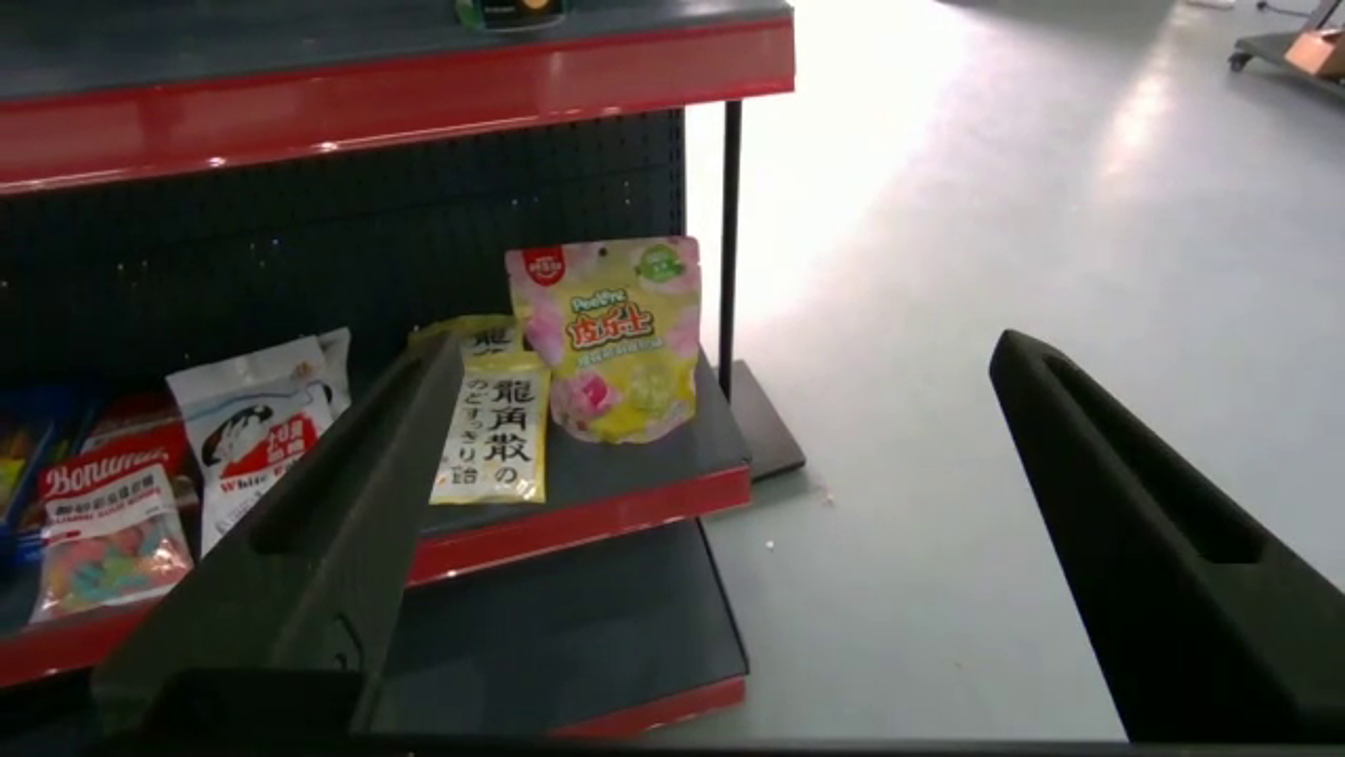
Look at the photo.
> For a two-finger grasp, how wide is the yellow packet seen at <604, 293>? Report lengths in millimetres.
156
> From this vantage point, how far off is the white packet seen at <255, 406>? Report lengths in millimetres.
681
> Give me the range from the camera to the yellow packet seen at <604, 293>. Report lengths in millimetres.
621
